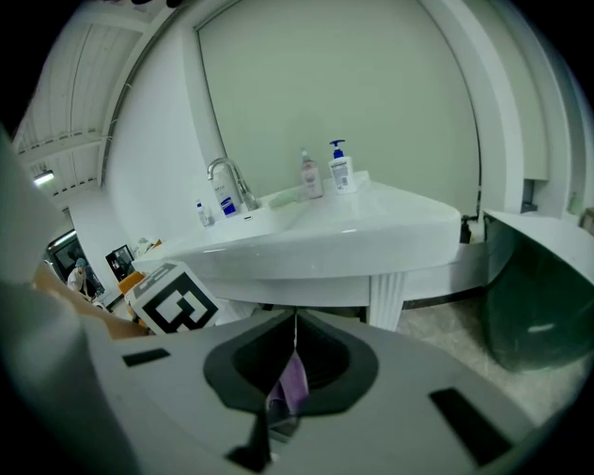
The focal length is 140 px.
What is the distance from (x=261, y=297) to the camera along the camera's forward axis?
24.4 centimetres

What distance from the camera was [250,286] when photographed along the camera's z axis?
9.34 inches

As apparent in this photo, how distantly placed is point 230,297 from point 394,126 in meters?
0.961

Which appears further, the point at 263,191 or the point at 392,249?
the point at 263,191

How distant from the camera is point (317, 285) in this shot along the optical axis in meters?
0.194

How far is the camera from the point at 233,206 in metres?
0.643

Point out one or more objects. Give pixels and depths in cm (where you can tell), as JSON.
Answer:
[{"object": "cloth", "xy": [295, 385]}, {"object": "faucet", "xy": [248, 199], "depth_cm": 58.6}]

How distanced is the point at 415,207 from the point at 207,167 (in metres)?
0.917

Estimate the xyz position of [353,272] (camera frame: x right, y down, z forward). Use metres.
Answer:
(0.052, 0.032, 0.123)

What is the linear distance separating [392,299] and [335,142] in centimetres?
43.3

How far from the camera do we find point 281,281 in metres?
0.208

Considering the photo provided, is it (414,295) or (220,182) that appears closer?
(220,182)

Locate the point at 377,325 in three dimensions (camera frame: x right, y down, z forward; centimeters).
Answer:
(13.5, 14.8, 19.7)

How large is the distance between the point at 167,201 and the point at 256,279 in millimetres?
1261

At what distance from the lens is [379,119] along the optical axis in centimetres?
52.5

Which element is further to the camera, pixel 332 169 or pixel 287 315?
pixel 332 169

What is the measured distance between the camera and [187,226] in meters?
0.920

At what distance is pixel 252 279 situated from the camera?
0.168 m
